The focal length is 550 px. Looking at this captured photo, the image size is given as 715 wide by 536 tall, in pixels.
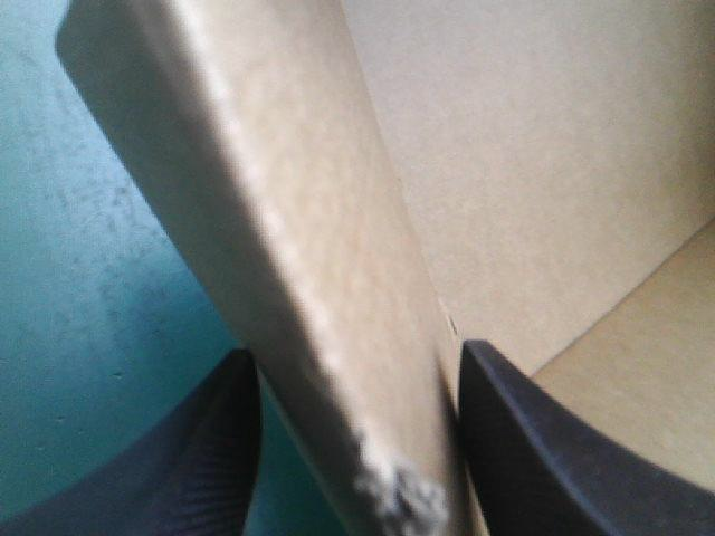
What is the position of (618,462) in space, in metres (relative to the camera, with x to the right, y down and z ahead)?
(0.034, 0.029, 0.073)

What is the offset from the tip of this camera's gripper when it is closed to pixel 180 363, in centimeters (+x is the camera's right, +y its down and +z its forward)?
(-9.2, 3.3, 17.2)

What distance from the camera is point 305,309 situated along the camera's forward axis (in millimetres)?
85

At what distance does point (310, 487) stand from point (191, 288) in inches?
4.94

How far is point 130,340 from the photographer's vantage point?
0.939 feet

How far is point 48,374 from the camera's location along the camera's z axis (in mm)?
269

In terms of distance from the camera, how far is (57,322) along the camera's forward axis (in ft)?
0.905

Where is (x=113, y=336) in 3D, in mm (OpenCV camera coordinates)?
(-122, 49, 284)

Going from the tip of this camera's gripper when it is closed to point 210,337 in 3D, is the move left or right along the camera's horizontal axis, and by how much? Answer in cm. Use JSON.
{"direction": "left", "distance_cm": 7.9}

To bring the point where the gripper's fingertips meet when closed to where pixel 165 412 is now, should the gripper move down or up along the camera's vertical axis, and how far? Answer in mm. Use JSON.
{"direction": "down", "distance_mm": 57}

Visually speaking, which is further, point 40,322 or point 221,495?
point 40,322

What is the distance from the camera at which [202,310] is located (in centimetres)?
30.3

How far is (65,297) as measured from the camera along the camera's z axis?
28.0 centimetres

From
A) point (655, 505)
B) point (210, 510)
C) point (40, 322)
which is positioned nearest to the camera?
point (655, 505)

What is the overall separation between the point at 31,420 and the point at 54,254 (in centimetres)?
8.0

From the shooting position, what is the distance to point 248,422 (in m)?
0.106

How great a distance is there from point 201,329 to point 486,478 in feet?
0.739

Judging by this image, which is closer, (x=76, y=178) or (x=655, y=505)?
(x=655, y=505)

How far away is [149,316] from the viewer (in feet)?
0.958

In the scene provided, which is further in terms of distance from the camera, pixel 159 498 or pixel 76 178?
pixel 76 178

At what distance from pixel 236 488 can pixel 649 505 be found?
6.7 centimetres

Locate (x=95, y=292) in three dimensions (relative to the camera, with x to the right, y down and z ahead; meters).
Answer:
(-0.132, 0.026, 0.285)

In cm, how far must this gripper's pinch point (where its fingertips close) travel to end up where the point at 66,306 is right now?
21.5

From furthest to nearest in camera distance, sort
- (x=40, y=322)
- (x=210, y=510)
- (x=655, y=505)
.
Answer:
1. (x=40, y=322)
2. (x=210, y=510)
3. (x=655, y=505)

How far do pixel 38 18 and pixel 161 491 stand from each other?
322 mm

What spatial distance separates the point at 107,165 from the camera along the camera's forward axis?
303mm

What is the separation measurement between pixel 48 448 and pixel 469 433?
0.765 ft
